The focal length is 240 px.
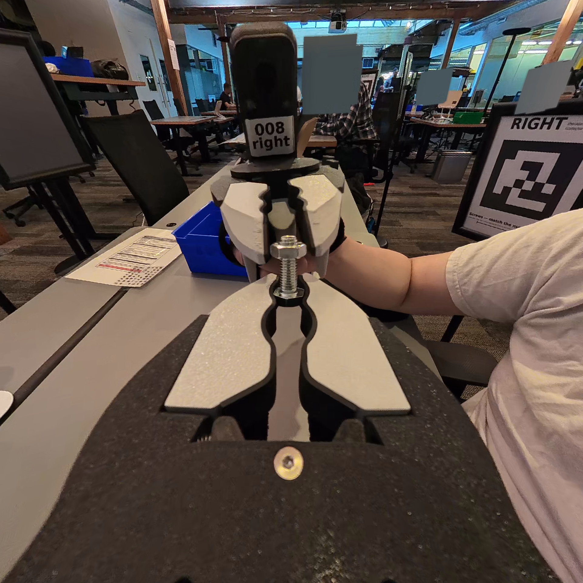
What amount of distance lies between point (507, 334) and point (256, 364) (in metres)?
1.774

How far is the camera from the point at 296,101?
0.187 meters

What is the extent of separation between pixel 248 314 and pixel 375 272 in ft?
1.019

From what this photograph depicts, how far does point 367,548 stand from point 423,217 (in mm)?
3089

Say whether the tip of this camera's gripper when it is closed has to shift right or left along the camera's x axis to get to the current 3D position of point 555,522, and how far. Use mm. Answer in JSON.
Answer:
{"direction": "right", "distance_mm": 248}

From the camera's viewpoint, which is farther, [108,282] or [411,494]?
[108,282]

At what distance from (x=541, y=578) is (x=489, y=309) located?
356mm

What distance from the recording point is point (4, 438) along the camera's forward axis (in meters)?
0.292

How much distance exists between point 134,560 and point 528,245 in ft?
1.274

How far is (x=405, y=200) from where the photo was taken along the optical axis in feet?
10.078

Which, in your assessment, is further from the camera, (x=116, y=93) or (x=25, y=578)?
(x=116, y=93)

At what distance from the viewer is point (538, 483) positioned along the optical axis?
242 mm

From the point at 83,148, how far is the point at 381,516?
42.92 inches

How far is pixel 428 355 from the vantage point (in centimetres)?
39.0

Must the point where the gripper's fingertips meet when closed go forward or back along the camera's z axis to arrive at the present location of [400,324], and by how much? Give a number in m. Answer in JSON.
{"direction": "forward", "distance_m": 0.294}

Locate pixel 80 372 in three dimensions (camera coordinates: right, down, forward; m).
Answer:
(-0.314, 0.120, 0.363)

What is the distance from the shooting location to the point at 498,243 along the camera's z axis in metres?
0.301

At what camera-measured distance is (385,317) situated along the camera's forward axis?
1.435 feet

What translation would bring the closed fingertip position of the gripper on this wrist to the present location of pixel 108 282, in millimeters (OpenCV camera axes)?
(-403, -13, 396)

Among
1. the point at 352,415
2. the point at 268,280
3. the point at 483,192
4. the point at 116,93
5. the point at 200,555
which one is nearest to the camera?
the point at 200,555

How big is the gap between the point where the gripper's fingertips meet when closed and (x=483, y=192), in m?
0.739

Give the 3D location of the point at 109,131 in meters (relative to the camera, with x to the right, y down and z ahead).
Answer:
(-0.726, -0.639, 0.977)

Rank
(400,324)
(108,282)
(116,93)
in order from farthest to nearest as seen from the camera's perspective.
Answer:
1. (116,93)
2. (108,282)
3. (400,324)

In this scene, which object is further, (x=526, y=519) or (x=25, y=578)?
(x=526, y=519)

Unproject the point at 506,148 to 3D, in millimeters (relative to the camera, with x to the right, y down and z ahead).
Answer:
(493, -328, 563)

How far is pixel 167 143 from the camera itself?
161.53 inches

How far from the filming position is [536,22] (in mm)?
4373
